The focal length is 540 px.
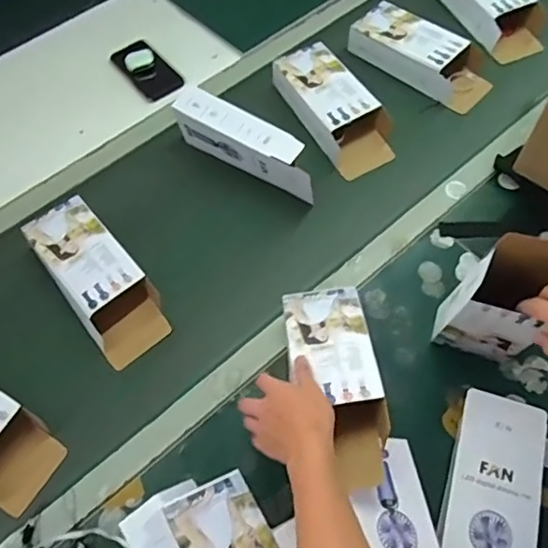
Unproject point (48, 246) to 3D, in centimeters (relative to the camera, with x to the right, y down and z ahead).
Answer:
(-31.5, -3.9, 75.0)

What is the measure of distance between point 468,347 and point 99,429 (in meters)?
0.639

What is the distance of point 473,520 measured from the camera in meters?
0.590

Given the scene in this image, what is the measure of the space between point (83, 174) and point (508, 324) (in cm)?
70.1

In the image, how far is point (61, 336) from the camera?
0.940 metres

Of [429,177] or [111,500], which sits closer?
[111,500]

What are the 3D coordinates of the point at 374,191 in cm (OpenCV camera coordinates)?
(18.7, -15.4, 100.3)

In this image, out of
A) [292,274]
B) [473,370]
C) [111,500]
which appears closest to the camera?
[111,500]

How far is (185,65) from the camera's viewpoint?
3.170 feet

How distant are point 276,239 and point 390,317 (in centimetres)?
35.6

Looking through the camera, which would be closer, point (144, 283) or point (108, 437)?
point (144, 283)

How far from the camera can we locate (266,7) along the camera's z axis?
47.19 inches

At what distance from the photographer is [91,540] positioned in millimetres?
634

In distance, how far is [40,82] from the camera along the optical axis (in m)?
1.016

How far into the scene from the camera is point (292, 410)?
22.13 inches

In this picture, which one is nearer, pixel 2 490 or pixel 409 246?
pixel 2 490

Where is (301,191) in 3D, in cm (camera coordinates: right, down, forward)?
(4.2, -12.6, 81.7)

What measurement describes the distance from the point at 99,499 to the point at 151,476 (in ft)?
0.213

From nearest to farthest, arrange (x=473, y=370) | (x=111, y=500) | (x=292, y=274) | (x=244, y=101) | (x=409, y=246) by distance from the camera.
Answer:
(x=111, y=500) → (x=473, y=370) → (x=409, y=246) → (x=244, y=101) → (x=292, y=274)

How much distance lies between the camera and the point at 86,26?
3.387 ft

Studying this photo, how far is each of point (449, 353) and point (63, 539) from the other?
528 millimetres

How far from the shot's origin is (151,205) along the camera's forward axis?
0.972 m

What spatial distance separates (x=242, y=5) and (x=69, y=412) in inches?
36.47
